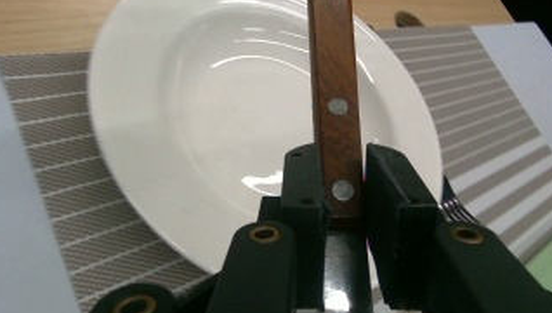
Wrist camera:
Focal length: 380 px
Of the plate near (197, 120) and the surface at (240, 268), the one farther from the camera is the plate near (197, 120).
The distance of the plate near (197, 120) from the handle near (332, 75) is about 0.124 meters.
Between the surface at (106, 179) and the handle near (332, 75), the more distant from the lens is the surface at (106, 179).
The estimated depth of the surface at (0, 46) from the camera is 0.226 meters.
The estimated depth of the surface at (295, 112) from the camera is 0.253 meters.
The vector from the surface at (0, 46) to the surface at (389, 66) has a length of 0.243 meters.
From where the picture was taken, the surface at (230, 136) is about 0.224 meters away.
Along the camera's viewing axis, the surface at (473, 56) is 0.404 meters out.
